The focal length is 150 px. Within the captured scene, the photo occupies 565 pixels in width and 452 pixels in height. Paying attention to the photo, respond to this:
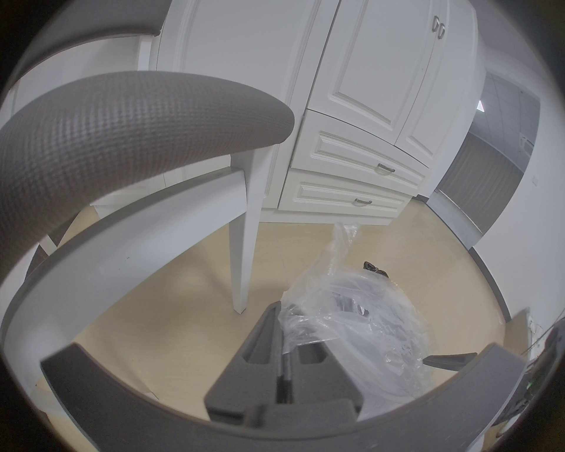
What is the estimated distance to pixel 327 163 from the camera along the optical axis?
0.474 m

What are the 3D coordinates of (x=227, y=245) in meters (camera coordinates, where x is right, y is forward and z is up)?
(-0.195, 0.515, -0.068)

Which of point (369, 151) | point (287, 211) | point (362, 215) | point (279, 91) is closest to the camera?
point (279, 91)

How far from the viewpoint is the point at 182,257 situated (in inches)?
17.11

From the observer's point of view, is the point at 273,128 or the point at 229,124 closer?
the point at 229,124

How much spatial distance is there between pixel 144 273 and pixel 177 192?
5.2 cm

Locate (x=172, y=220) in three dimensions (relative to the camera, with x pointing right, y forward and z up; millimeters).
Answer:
(-62, 74, 3)

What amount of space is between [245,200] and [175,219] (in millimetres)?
64

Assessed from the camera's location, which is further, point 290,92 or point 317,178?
point 317,178

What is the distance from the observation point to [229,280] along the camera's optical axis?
427mm

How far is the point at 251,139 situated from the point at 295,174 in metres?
0.454

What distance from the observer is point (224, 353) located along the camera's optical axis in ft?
0.929

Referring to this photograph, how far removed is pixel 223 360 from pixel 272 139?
0.432m

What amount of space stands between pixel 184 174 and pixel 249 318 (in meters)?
0.460

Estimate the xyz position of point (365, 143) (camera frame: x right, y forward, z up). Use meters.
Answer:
(0.279, 0.437, 0.281)

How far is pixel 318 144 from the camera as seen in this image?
42.2cm

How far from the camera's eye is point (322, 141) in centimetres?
41.8

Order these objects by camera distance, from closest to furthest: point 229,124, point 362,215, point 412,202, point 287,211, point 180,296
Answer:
point 229,124, point 180,296, point 287,211, point 362,215, point 412,202

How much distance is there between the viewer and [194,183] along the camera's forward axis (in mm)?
85

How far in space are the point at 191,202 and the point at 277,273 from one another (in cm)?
44.0

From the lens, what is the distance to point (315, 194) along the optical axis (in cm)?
57.7

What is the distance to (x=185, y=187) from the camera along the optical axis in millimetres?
79

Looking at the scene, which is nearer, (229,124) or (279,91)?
(229,124)
